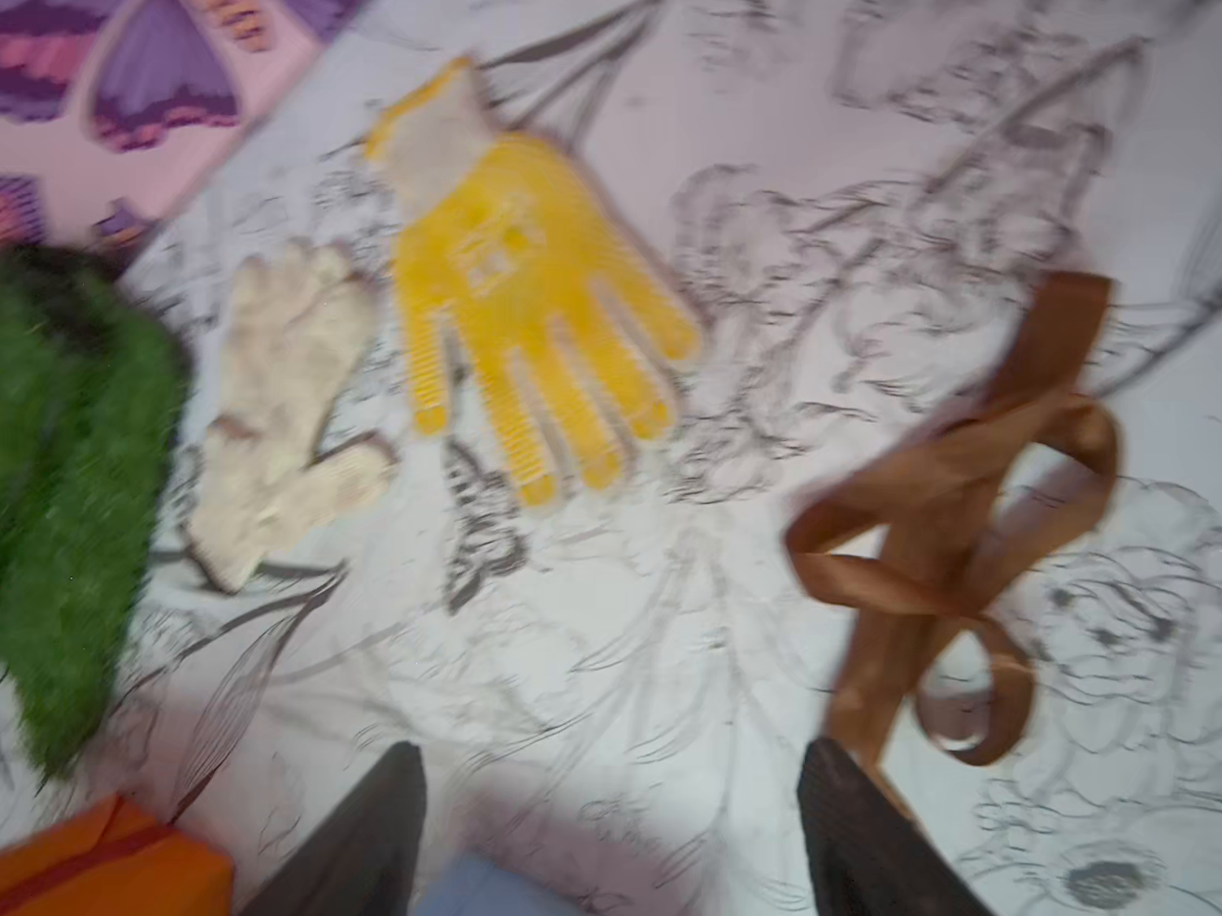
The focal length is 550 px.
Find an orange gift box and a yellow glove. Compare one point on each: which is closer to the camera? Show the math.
Orange gift box: at (110, 887), depth ~ 32.8 cm
Yellow glove: at (517, 266), depth ~ 28.1 cm
Depths: 28.1 < 32.8
Closer to the camera: yellow glove
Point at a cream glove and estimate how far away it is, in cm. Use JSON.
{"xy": [306, 314], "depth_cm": 33.0}
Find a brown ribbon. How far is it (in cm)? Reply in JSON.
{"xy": [945, 565], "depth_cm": 20.9}
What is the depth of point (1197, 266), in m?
0.186
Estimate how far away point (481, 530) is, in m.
0.294
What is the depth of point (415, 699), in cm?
30.9
